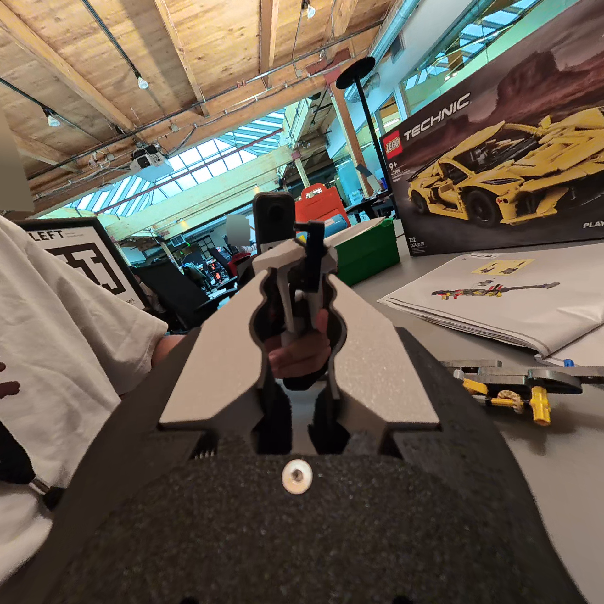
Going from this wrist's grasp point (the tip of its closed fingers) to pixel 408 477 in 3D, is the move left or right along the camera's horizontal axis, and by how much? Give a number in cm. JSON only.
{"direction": "right", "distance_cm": 2.2}

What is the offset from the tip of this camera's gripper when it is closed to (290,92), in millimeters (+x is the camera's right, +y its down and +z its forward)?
(-210, -3839, 4506)

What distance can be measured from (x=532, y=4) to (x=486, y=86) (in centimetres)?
516.3

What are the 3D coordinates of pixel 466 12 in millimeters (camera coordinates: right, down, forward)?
(2298, -4029, 3530)

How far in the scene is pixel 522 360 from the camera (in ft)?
0.71

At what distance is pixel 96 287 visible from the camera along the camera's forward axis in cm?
39.3

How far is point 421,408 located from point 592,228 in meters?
0.45

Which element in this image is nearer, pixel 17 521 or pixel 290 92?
pixel 17 521

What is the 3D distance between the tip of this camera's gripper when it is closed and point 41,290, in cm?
33.7

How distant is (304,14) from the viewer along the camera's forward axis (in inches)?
144.31

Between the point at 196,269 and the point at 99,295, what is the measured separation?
440.0 centimetres

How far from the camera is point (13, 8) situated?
2234 mm

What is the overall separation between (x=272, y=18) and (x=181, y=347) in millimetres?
4693

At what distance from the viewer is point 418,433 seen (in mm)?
61

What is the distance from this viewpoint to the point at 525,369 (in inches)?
7.07

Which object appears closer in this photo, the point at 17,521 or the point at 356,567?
the point at 356,567

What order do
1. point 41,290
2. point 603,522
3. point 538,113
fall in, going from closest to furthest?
point 603,522 < point 41,290 < point 538,113

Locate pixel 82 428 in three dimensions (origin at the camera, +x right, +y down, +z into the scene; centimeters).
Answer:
(-22.3, 12.9, 25.7)

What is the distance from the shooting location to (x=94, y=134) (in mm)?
4054

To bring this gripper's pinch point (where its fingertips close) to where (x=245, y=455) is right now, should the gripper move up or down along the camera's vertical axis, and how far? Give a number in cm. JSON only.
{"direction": "down", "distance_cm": 4.9}

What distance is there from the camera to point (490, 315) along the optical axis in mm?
275

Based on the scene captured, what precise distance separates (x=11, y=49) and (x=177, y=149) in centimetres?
216.2

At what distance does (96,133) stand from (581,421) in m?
5.90

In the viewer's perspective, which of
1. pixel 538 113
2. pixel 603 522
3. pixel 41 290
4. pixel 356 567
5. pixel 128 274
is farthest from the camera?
pixel 128 274

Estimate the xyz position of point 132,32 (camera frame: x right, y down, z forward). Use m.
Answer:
(-1.908, -3.037, 2.860)

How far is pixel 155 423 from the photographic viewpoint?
0.207 ft

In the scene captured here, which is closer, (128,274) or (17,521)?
(17,521)
